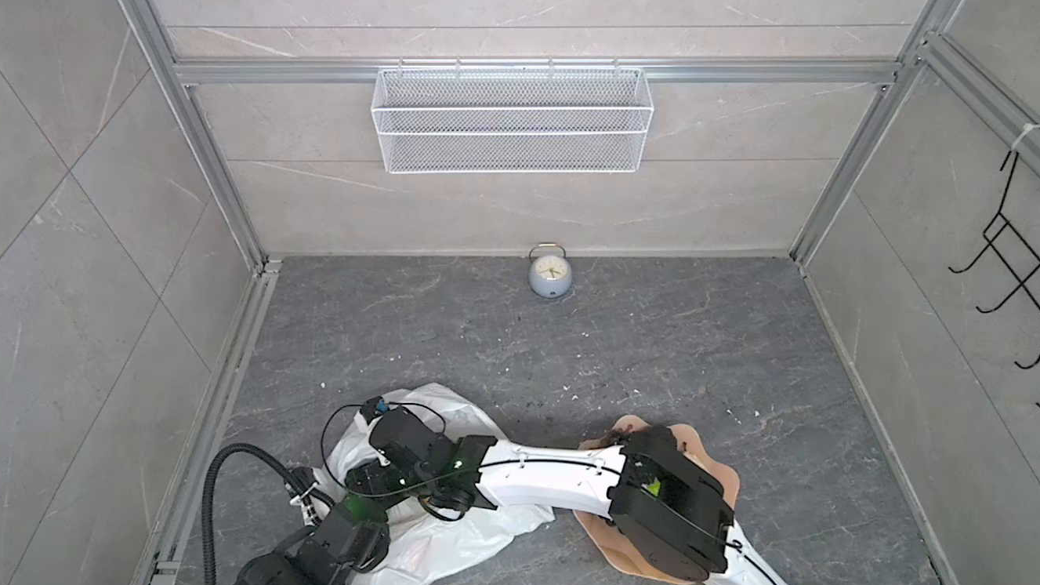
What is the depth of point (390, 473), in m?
0.77
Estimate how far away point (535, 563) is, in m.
0.83
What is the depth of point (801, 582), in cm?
81.9
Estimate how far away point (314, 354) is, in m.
1.07
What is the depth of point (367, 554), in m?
0.63
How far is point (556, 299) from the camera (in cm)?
115.0
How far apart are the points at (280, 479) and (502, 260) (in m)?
0.67
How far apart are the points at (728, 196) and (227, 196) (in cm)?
99.0
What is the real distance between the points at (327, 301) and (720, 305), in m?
0.79
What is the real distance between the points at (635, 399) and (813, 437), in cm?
29.8
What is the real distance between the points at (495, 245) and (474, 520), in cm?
63.1
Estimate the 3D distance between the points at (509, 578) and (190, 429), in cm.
63.2
